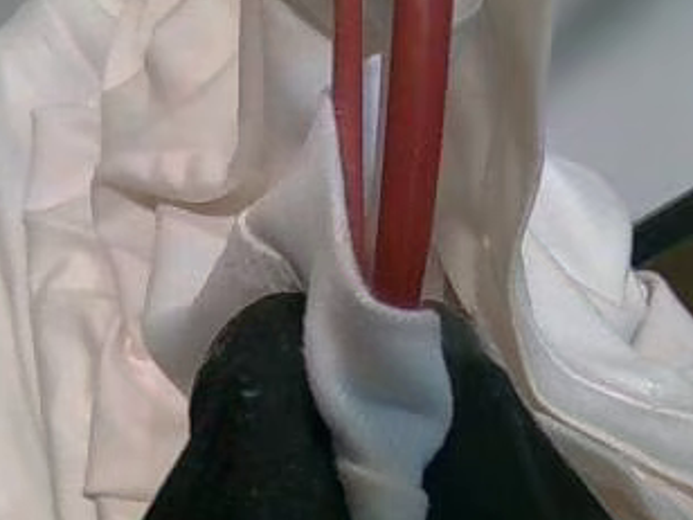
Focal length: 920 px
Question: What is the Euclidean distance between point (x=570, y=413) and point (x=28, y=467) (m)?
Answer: 0.201 meters

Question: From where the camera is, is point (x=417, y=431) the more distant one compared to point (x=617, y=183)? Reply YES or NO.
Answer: NO

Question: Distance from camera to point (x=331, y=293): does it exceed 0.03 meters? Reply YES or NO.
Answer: YES

